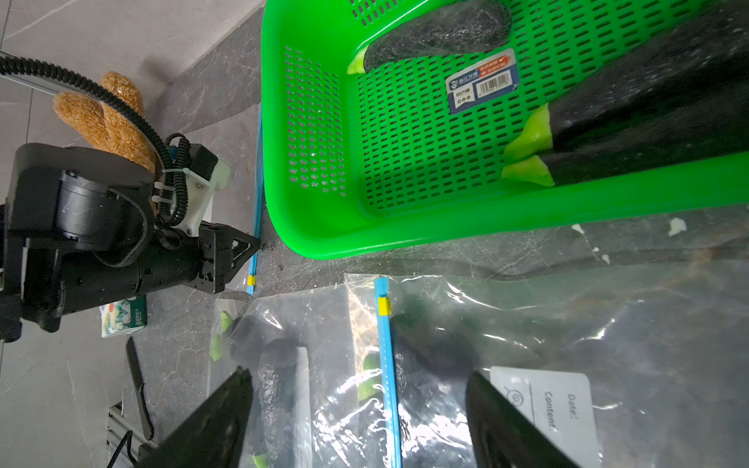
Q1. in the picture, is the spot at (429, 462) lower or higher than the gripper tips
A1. In the picture, the spot at (429, 462) appears lower than the gripper tips.

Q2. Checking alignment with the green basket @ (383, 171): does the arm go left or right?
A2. Right, as far as I can tell.

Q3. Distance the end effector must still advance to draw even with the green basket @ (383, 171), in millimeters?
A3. About 208 mm along the axis.

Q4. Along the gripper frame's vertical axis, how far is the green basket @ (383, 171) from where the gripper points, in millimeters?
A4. For the arm to point straight at the green basket @ (383, 171), its up/down shift in the gripper's frame is 21 mm up.

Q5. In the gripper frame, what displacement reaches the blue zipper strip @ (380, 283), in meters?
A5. It's 0.016 m to the right, 0.052 m down and 0.126 m forward in the gripper's frame.

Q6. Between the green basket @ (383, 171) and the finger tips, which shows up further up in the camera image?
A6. The green basket @ (383, 171) is further up in the camera image.

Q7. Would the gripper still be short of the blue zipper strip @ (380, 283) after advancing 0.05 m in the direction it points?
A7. yes

